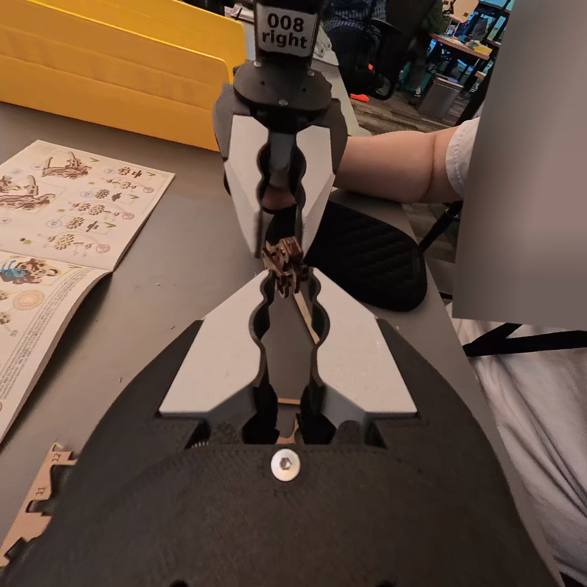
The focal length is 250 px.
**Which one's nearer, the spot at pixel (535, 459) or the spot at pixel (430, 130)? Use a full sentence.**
In this photo, of the spot at pixel (535, 459) and the spot at pixel (430, 130), the one closer to the camera is the spot at pixel (535, 459).

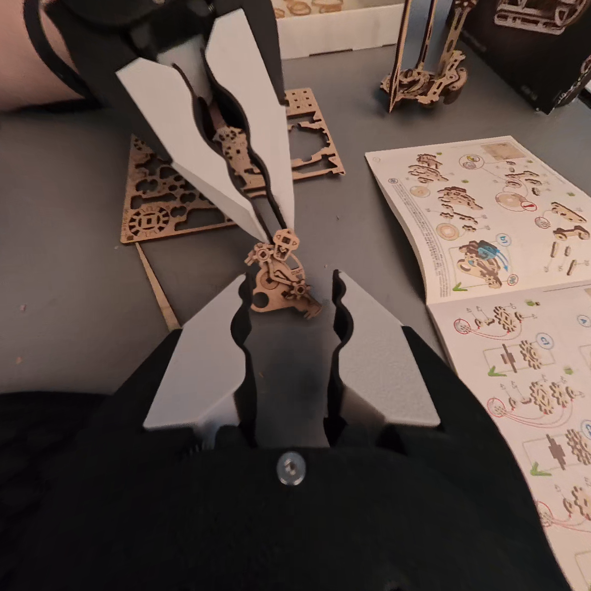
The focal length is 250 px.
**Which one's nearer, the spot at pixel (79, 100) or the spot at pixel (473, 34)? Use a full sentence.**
In this photo, of the spot at pixel (79, 100) and the spot at pixel (473, 34), the one closer to the camera is the spot at pixel (79, 100).

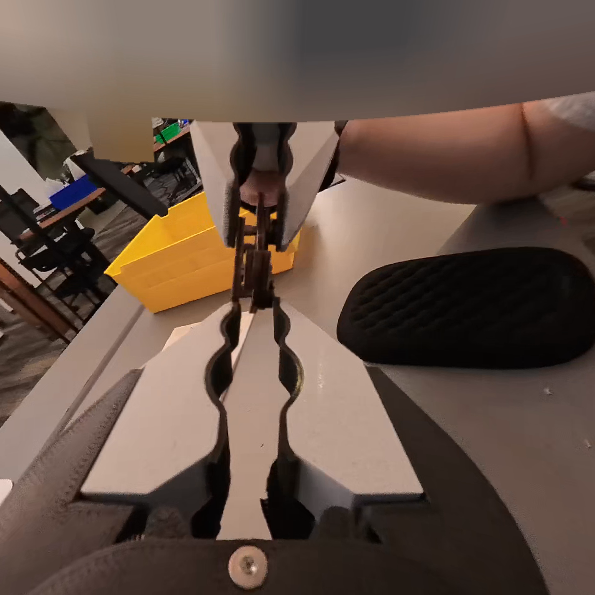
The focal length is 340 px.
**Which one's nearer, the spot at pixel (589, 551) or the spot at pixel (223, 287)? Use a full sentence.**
In this photo, of the spot at pixel (589, 551) and the spot at pixel (223, 287), the one closer to the camera is the spot at pixel (589, 551).

